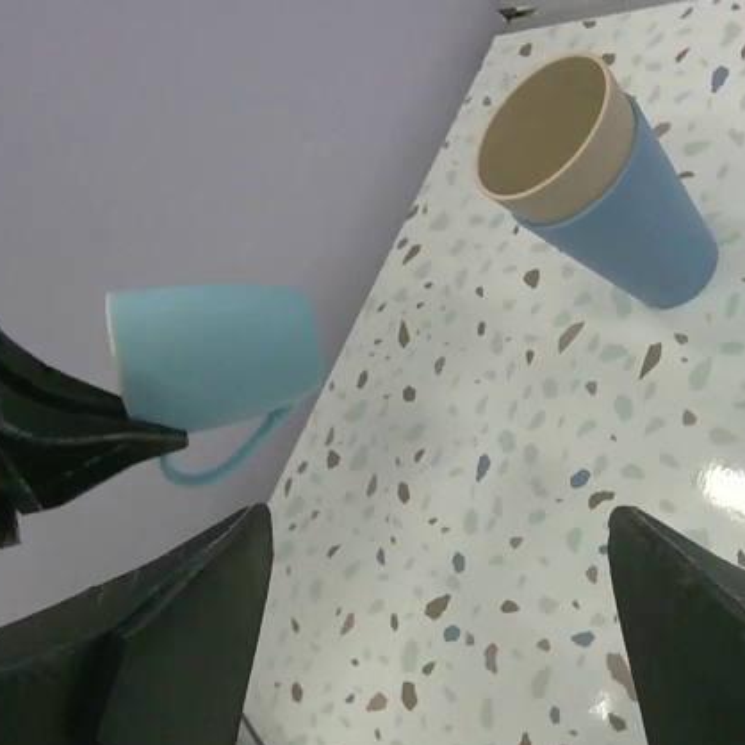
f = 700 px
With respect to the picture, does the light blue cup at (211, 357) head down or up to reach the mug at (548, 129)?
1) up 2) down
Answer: 1) up
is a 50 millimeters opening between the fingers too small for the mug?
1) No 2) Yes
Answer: 2) Yes
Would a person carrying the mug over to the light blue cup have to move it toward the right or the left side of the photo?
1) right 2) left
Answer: 2) left
